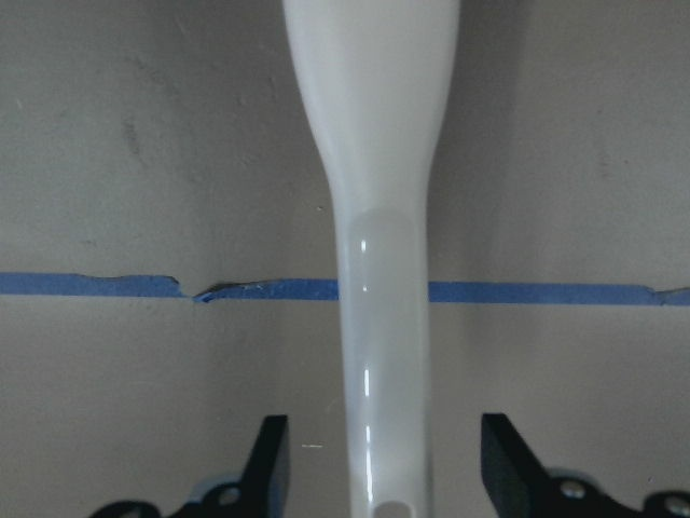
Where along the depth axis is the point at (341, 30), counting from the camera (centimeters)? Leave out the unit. 10.5
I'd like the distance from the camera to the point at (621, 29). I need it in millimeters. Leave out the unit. 156
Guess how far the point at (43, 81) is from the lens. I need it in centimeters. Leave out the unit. 15.9
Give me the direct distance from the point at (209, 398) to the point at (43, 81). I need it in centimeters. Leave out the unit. 14.3
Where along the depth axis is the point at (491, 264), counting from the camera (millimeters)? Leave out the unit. 197
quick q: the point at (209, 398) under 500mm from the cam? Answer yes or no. yes
